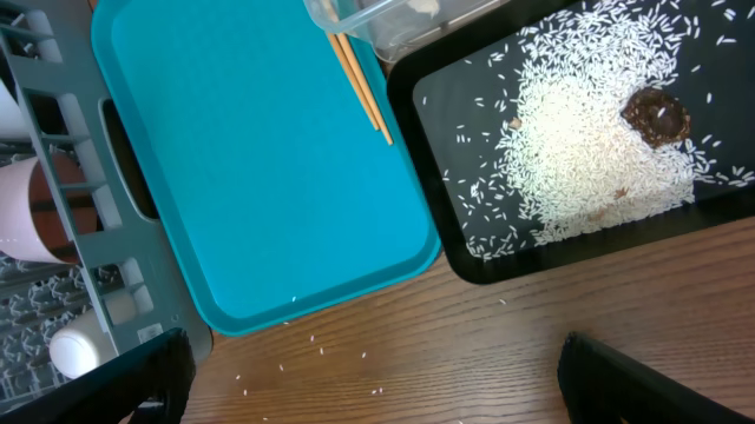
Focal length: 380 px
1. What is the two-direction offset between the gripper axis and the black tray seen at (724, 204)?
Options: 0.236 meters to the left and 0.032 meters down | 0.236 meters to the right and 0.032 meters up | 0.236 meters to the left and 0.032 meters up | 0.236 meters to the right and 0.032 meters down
0.236 meters to the right and 0.032 meters down
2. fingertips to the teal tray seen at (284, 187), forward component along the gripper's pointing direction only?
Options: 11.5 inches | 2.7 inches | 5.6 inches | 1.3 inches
11.5 inches
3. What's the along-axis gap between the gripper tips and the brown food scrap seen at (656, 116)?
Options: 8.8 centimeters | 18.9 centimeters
18.9 centimeters
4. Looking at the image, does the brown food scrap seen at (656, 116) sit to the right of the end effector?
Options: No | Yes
Yes
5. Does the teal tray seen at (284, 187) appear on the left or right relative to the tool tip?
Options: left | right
left
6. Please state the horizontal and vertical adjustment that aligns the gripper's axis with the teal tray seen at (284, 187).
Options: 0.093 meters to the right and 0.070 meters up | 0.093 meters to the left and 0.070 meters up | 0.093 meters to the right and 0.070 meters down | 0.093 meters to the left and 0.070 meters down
0.093 meters to the left and 0.070 meters down
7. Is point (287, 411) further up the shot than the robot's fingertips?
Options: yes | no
no
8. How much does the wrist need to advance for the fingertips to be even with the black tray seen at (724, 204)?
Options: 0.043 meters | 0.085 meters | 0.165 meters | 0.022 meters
0.165 meters
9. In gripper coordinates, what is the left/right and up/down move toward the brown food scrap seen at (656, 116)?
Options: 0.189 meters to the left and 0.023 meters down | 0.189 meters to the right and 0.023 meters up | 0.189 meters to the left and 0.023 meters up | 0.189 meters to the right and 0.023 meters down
0.189 meters to the right and 0.023 meters up
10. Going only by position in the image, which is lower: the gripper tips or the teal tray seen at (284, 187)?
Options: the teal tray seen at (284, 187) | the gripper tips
the gripper tips
